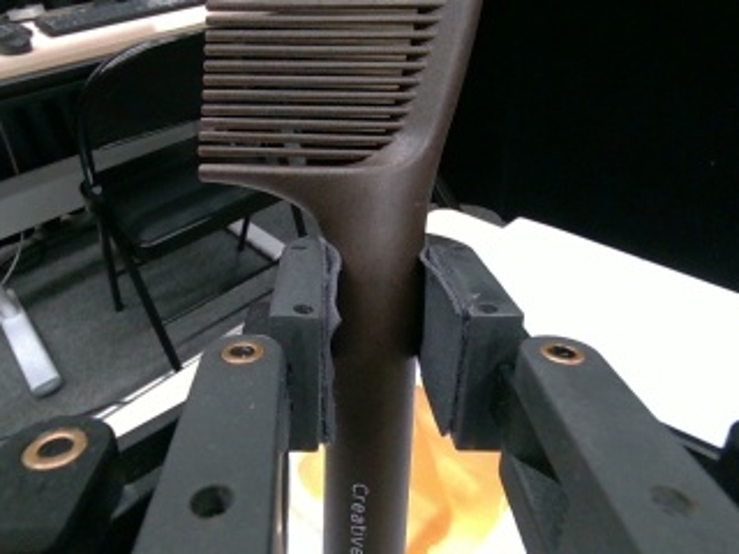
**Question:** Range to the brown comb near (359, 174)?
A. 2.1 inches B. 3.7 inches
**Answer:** B

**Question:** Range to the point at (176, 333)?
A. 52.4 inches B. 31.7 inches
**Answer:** A

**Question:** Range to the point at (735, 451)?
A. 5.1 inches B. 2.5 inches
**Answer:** B

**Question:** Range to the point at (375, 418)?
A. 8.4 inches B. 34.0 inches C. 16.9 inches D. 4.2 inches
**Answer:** D

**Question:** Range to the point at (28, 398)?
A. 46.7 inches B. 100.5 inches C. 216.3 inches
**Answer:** A

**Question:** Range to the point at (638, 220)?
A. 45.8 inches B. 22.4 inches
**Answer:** A

